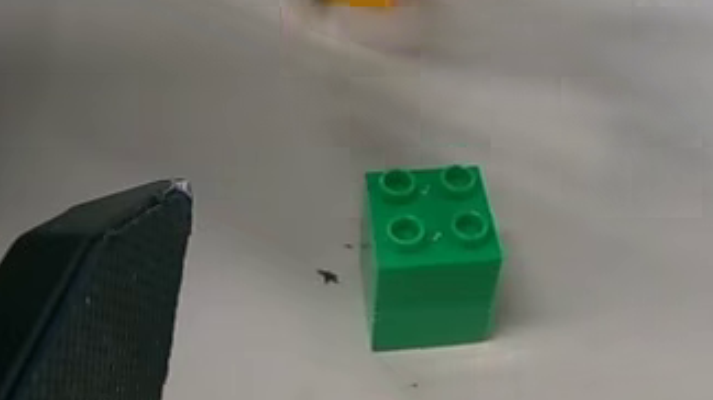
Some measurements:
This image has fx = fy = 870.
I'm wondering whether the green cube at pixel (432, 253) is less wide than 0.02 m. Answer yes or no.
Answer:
No
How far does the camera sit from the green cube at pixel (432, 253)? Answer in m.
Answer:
0.197 m
